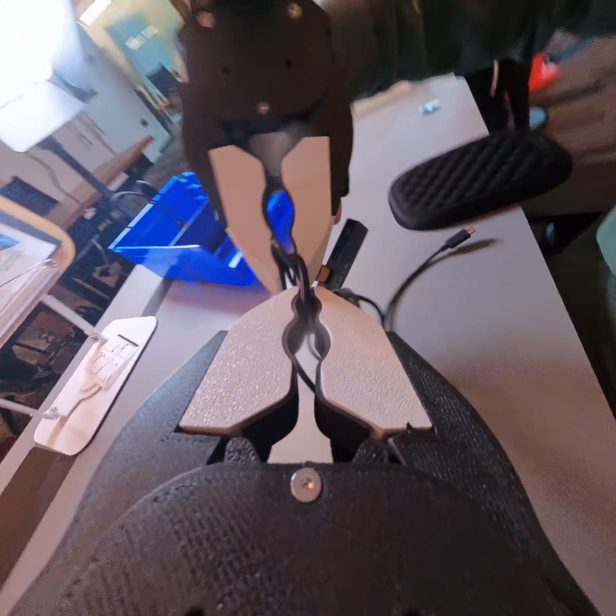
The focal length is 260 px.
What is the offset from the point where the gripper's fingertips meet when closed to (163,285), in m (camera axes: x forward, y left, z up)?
(0.390, 0.298, 0.038)

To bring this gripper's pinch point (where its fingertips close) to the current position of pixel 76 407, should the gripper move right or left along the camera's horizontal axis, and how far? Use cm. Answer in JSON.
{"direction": "left", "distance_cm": 37.1}

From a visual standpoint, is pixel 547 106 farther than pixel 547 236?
Yes

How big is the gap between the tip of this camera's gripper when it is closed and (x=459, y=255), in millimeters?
219

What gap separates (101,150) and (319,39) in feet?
19.751

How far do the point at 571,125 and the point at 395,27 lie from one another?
1803 millimetres

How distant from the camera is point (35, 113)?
0.518m

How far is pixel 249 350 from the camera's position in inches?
3.42

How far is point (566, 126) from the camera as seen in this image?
1299 millimetres

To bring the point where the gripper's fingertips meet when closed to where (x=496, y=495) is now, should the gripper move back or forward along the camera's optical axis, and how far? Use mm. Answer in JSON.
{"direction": "back", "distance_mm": 92}

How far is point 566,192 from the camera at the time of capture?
344mm

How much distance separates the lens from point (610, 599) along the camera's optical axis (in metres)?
0.132

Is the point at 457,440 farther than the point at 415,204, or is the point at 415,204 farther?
the point at 415,204

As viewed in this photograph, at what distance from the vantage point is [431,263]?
0.290m

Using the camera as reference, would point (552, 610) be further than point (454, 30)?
No

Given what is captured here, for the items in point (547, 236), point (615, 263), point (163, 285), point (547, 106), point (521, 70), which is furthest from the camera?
point (547, 106)

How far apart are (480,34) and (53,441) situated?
2.278 feet

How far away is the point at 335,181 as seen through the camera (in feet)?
0.472

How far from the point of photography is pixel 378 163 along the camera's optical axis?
1.461 ft

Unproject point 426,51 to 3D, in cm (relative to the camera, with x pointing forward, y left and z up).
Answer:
(21.1, -9.7, 20.9)

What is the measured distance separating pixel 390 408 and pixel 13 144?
0.798 metres

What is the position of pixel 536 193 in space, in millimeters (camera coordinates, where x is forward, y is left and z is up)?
(278, -245, 123)

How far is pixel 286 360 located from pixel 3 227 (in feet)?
1.654

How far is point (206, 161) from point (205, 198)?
19.33 inches

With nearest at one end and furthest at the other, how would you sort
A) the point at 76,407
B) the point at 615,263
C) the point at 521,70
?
1. the point at 615,263
2. the point at 76,407
3. the point at 521,70

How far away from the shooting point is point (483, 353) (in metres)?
0.219

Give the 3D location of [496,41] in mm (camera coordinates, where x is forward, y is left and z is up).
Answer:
(214, -156, 220)
